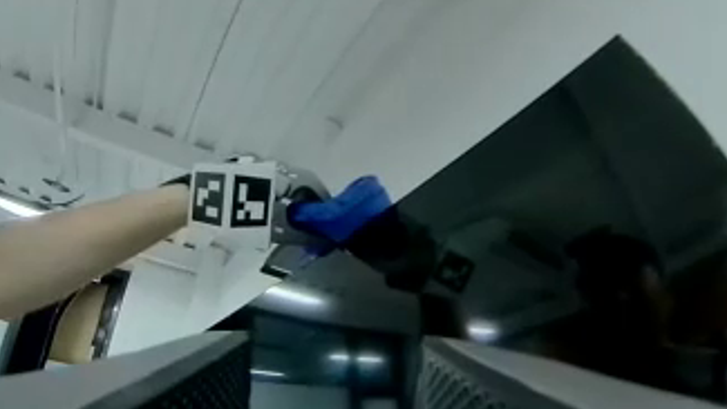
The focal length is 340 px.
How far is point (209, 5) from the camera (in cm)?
134.8
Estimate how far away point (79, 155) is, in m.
2.133
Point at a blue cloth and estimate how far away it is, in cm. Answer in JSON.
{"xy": [343, 213], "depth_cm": 43.5}
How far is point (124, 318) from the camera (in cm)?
265.5
